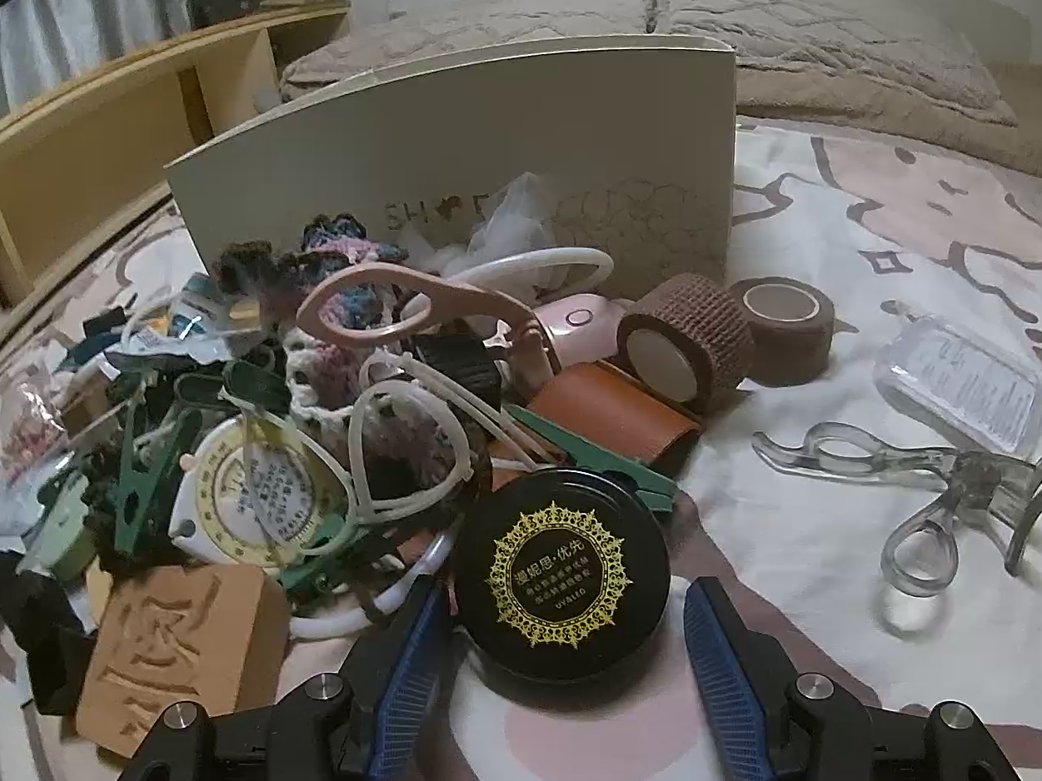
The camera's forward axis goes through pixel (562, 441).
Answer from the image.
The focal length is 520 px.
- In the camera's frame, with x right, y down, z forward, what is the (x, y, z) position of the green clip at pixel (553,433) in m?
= (-0.004, -0.006, 0.138)
